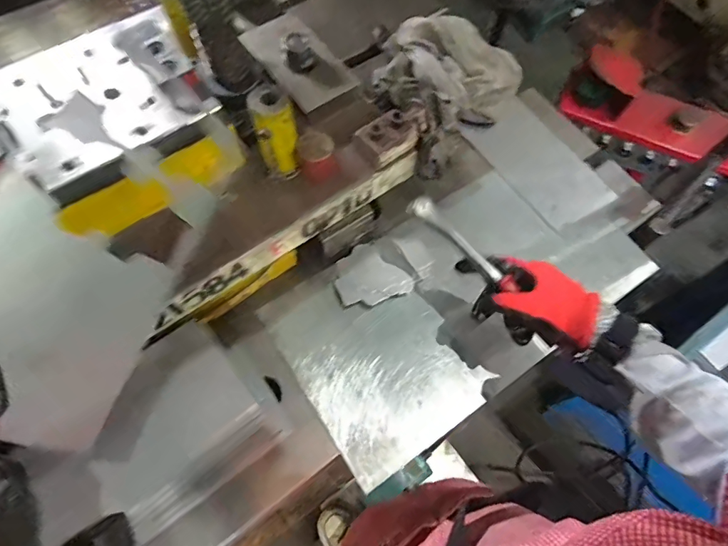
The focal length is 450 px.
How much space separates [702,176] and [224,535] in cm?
123.5

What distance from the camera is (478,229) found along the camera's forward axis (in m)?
0.638

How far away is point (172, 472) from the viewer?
47.1cm

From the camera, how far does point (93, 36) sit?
19.75 inches

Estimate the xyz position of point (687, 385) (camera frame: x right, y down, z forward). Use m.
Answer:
(0.278, 0.096, 0.372)

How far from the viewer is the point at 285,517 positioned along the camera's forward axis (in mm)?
1167

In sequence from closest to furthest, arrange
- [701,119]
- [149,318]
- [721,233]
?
[149,318] → [701,119] → [721,233]

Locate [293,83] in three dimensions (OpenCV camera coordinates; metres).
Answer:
(-0.083, -0.224, 0.533)

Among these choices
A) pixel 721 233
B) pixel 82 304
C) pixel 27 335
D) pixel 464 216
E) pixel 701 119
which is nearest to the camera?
pixel 27 335

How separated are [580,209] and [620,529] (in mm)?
529

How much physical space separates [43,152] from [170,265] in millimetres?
188

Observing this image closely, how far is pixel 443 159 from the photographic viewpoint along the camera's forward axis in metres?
0.655

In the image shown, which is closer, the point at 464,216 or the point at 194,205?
the point at 194,205

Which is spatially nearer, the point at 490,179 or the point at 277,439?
the point at 277,439

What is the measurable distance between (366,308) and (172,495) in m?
0.292

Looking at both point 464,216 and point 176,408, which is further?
point 464,216

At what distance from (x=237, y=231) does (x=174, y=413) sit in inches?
7.99

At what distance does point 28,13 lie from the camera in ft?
3.465

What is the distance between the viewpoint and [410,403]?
54.3 cm

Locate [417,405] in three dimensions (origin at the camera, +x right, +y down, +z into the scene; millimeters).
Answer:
(66, 162, 544)

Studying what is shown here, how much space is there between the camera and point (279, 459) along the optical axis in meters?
0.526

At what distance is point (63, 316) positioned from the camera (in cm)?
27.0

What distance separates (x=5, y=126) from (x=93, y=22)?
34.43 inches
